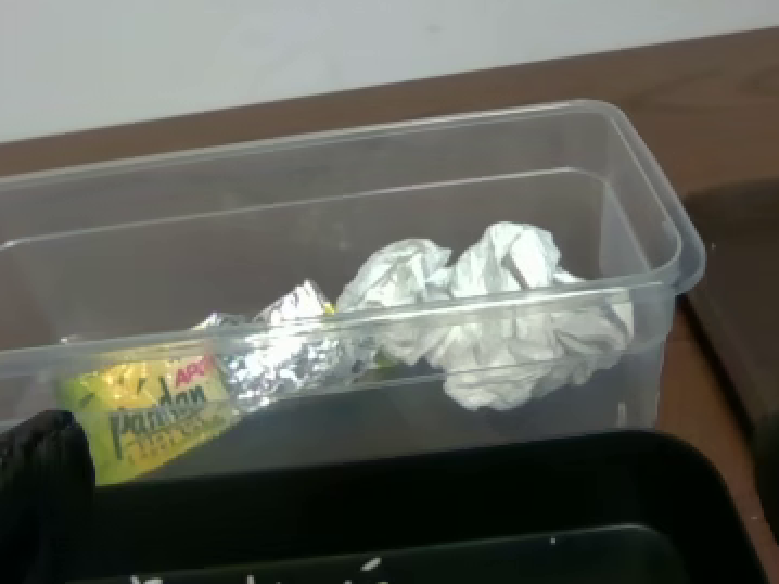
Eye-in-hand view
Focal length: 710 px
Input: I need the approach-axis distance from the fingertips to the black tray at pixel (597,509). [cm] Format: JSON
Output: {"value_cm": 10.4}
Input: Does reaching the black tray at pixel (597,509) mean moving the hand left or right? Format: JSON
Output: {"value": "right"}
